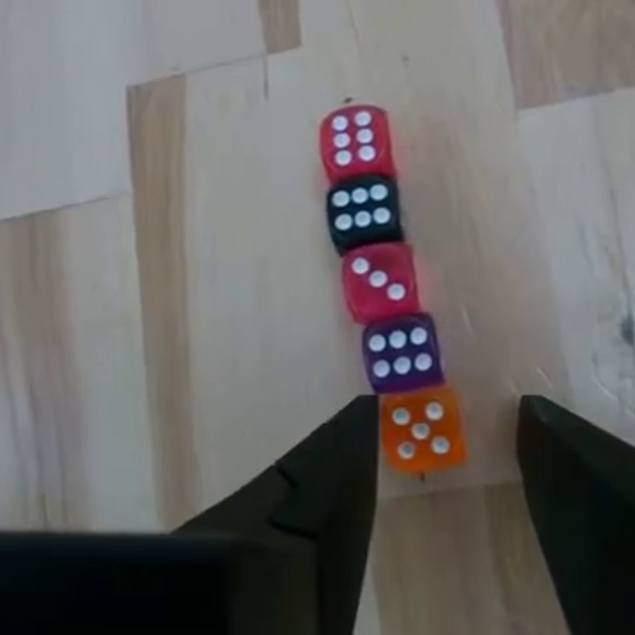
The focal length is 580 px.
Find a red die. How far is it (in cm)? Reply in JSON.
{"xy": [378, 265], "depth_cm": 10.7}
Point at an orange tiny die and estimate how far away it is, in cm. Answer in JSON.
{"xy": [420, 415], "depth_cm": 10.3}
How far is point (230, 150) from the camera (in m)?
0.129
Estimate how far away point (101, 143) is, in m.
0.134
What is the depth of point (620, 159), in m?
0.115
